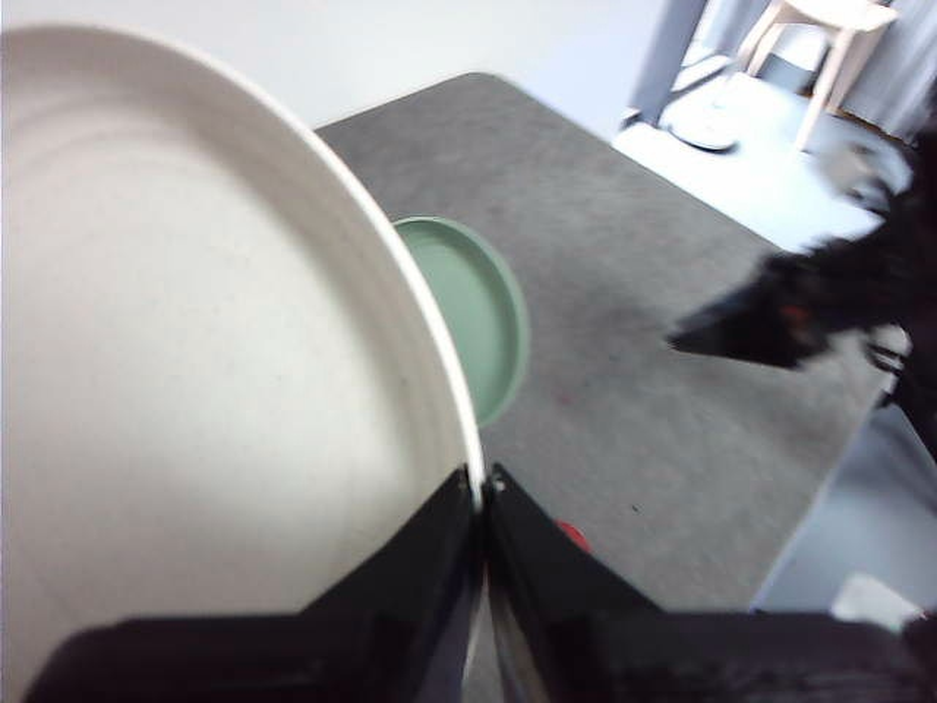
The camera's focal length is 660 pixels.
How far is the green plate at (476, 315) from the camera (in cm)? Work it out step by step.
True size: about 16.2 cm
Edges: (440, 217), (515, 393)
Apparent size = sqrt((515 - 440)^2 + (393 - 217)^2) = 191 px
Distance = focal length * true size / apparent size = 660 * 16.2 / 191 = 56.0 cm
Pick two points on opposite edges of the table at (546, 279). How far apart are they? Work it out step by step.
True size: about 78.0 cm
Edges: (360, 114), (807, 510)
Apparent size = sqrt((807 - 360)^2 + (510 - 114)^2) = 597 px
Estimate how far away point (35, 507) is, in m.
0.17
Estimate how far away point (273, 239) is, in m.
0.16
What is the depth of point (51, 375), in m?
0.17
